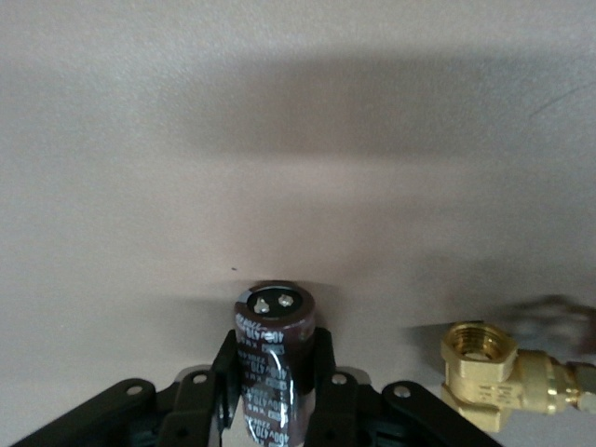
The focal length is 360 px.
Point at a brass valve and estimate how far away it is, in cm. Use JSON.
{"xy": [489, 370], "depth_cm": 12.9}
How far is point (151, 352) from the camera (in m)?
0.167
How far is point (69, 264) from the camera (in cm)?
15.2
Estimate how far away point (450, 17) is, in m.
0.112
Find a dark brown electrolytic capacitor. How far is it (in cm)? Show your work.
Pixel: (272, 358)
Endpoints: (240, 363), (311, 363)
Size in the image = 311 − 240 = 71 px
Physical size ≈ 2.7 cm
Distance = focal length × physical size ÷ size in the image = 360 × 2.7 ÷ 71 = 13.7 cm
